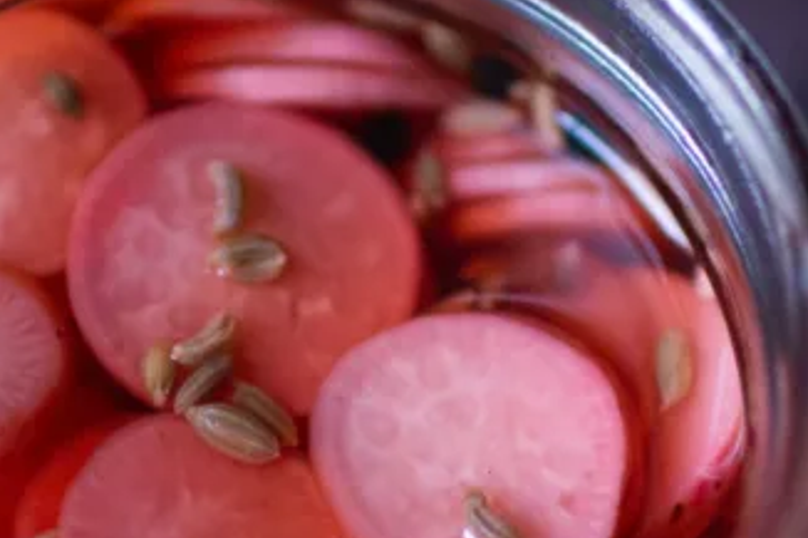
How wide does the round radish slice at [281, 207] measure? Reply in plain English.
The round radish slice at [281, 207] has a width of 25 millimeters.

